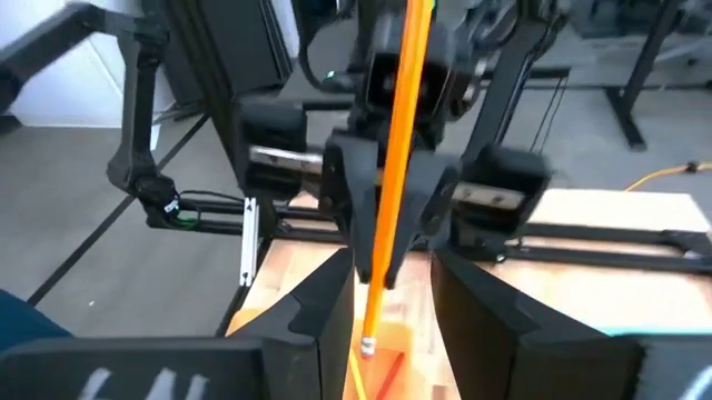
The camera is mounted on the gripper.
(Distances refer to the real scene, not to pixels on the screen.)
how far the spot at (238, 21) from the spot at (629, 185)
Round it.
9 ft.
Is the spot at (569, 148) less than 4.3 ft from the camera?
No.
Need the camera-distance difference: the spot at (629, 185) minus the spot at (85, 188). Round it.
-2 ft.
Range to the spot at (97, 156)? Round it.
9 ft.
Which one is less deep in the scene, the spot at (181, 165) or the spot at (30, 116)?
The spot at (181, 165).
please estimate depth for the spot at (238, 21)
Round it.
9 ft.
